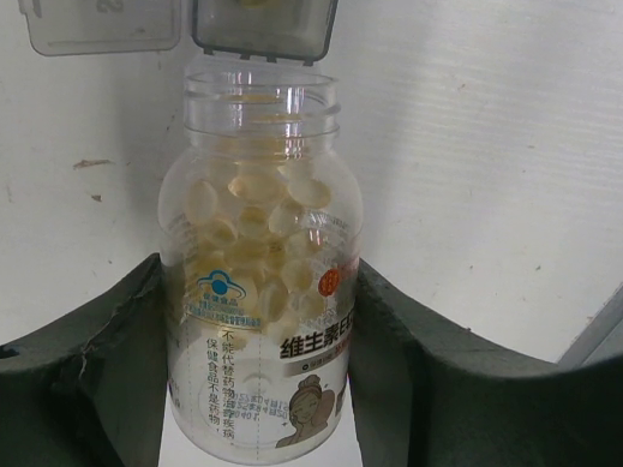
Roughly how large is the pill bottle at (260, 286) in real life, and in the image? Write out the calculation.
Real size ≈ 10.5 cm
Endpoints: (260, 65), (260, 463)
Size in pixels = 463 - 65 = 398 px
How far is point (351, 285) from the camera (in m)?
0.112
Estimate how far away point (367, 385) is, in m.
0.106
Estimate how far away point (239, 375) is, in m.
0.106
